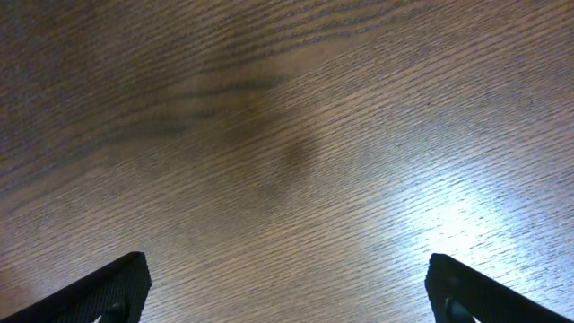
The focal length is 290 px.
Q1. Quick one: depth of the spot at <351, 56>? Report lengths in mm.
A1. That's 138 mm.

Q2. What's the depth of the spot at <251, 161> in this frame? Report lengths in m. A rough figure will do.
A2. Maybe 0.15 m.

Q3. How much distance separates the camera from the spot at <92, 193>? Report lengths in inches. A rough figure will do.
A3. I'd say 6 in.

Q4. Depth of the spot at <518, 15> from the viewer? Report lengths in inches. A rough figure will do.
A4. Close to 5 in.

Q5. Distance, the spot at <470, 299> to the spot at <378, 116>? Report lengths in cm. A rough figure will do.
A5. They're about 9 cm apart.

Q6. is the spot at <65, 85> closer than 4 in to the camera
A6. no

